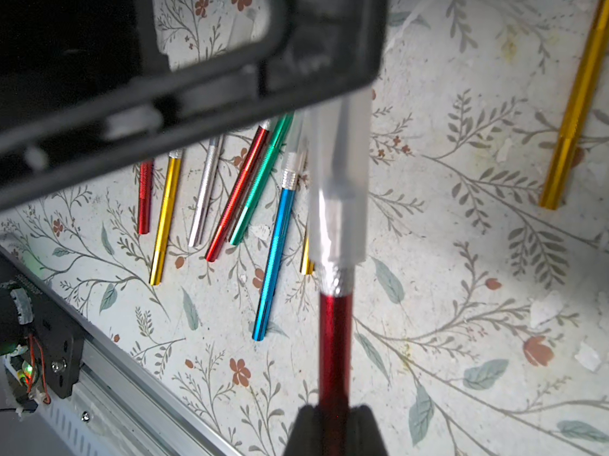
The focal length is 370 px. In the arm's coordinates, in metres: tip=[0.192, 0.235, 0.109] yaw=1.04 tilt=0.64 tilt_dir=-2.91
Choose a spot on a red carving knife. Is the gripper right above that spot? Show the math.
Red carving knife: pixel (335, 345)
Spot straight below the gripper: (433, 324)
Error right in the picture ≈ 0.006 m (measured parallel to the ground, though from here the point appears left of the landing spot)
Error up in the picture ≈ 0.025 m (measured parallel to the ground, though from here the point appears below the landing spot)
Picture right, in the arm's axes = (cos(yaw), sin(yaw)) = (cos(1.04), sin(1.04)) = (0.506, 0.862)
Picture up, in the arm's axes = (-sin(yaw), cos(yaw)) = (-0.862, 0.506)
Move = error right × picture right + error up × picture up = 0.006 × (0.506, 0.862) + 0.025 × (-0.862, 0.506) = (-0.019, 0.018) m
New position = tip + move = (0.192, 0.235) + (-0.019, 0.018) = (0.173, 0.253) m
Length of the move = √((-0.019)² + 0.018²) = 0.026 m
Lined up (within 0.02 m)? 0.026 ≥ 0.02, so no
